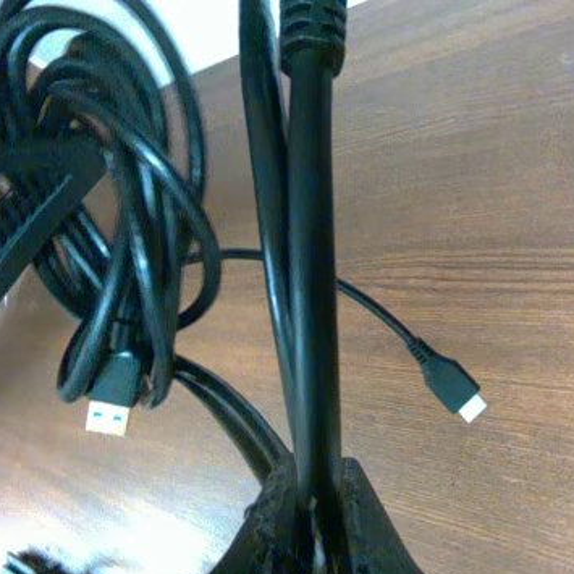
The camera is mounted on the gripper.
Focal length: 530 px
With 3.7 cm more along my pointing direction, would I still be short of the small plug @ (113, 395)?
Yes

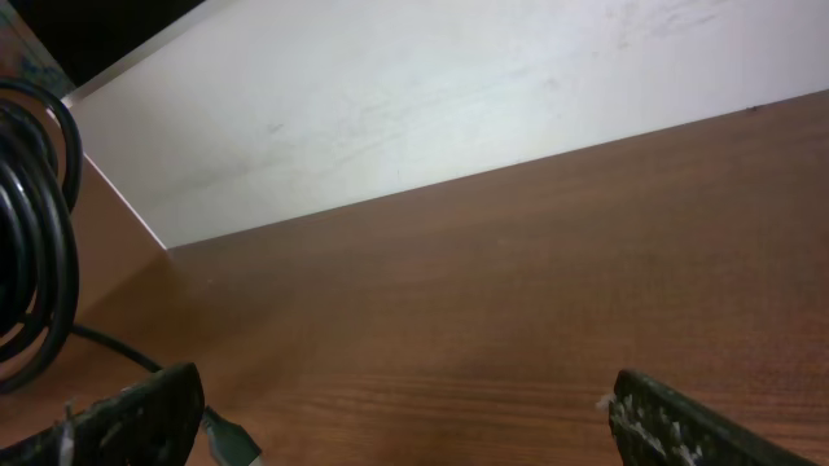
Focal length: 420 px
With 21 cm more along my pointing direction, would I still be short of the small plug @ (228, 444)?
No

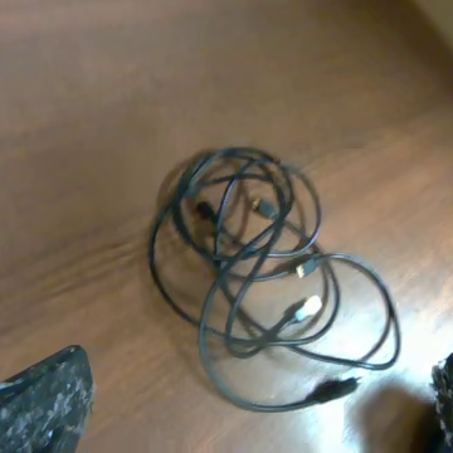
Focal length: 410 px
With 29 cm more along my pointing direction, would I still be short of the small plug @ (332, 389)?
No

